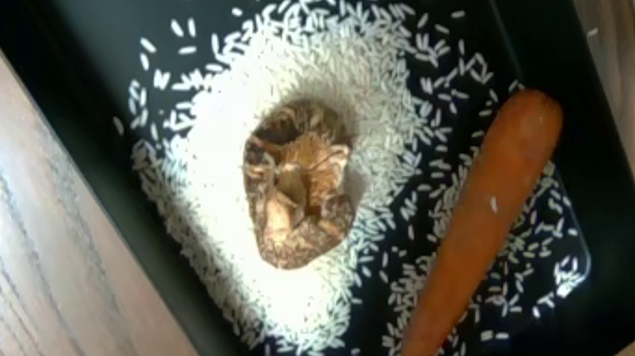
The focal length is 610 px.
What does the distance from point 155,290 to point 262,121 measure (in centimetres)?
7.6

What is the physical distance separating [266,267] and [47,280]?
83 mm

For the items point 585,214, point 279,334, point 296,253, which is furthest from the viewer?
point 585,214

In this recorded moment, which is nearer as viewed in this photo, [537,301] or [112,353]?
[112,353]

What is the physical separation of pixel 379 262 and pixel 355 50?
92 mm

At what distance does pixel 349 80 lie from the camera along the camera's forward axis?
0.249 m

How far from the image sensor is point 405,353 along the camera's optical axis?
0.878ft

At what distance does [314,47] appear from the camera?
244 mm

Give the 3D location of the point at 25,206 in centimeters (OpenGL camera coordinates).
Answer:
(-10.8, -1.1, -23.3)

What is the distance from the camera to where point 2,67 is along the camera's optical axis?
0.222 meters

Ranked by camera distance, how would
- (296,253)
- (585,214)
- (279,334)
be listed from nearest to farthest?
(296,253) → (279,334) → (585,214)

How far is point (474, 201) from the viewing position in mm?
250

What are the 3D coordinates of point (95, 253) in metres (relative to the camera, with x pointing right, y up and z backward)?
(-0.085, -0.029, -0.241)

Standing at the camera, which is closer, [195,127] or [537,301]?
[195,127]

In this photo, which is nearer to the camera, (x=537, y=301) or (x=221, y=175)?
(x=221, y=175)

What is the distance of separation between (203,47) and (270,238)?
3.04 inches

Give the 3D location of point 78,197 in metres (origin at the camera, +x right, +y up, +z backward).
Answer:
(-0.089, -0.007, -0.236)

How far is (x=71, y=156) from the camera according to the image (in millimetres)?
212

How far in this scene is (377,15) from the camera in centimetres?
24.8

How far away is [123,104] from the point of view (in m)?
0.232

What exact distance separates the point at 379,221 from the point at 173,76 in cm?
10.4

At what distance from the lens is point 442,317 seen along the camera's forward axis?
260 mm

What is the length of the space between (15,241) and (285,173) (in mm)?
104
